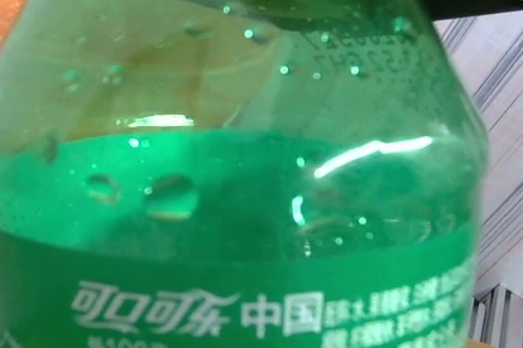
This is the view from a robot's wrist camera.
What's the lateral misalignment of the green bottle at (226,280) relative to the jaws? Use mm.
1 mm to the right

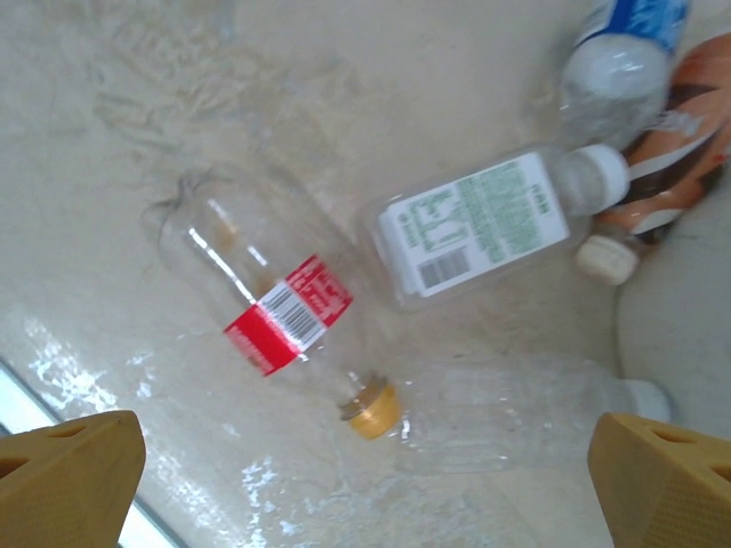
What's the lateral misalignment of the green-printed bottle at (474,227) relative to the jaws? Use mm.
58 mm to the right

